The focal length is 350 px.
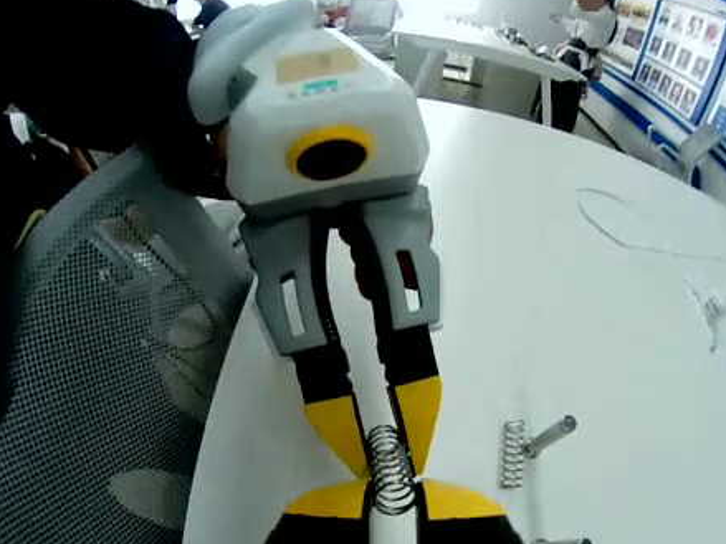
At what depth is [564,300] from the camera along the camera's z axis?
1.039 ft

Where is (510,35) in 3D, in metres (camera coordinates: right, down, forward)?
(1.105, -1.975, 2.166)

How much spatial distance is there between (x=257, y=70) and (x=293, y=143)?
32 mm

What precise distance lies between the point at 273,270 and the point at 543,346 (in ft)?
0.813

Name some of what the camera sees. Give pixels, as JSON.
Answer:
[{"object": "grey mesh chair", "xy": [78, 457]}]

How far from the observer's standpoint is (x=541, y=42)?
3077mm

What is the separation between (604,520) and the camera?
0.543ft

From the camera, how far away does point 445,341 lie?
27.9 centimetres

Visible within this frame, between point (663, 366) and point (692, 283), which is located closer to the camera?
point (663, 366)

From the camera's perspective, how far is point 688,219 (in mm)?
499

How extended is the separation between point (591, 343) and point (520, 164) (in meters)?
0.342

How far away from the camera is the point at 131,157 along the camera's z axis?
210 mm

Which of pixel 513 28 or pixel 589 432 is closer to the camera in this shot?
pixel 589 432

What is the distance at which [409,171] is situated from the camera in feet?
0.429

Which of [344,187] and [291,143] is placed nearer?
[291,143]

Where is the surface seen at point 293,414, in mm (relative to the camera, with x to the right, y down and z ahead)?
(-52, 101, 233)

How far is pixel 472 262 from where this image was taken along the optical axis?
1.137 feet

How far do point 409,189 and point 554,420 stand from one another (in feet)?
0.714
